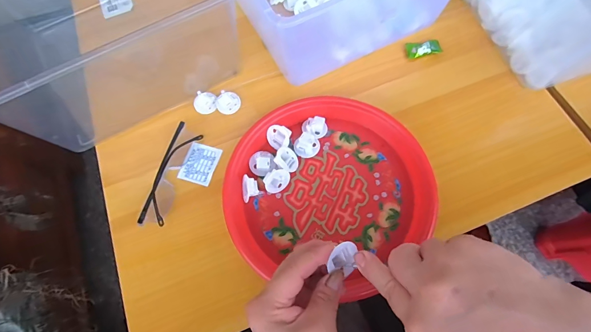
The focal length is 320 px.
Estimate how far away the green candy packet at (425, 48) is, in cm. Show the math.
Opposite edges: (405, 51), (440, 46)
Real span ~ 5.1 cm
Span in pixels = sqrt((440 - 405)**2 + (51 - 46)**2) = 35 px
Depth = focal length * real span / span in pixels = 320 * 5.1 / 35 = 46.6 cm
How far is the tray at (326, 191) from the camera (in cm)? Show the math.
Opposite edges: (221, 193), (438, 193)
Real span ~ 25.8 cm
Span in pixels = 438 - 221 = 217 px
Depth = focal length * real span / span in pixels = 320 * 25.8 / 217 = 38.0 cm
